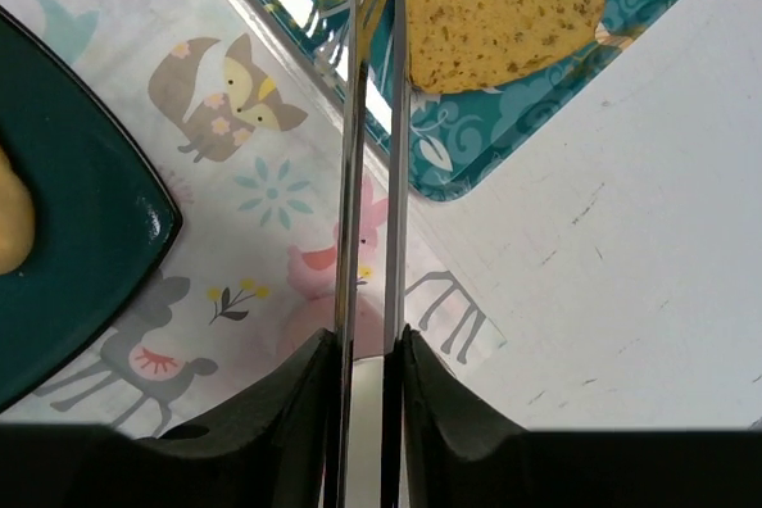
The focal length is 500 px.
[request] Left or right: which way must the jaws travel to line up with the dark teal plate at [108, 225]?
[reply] Pretty sure it's left.
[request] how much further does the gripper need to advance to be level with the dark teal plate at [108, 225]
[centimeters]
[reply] 8.9 centimeters more.
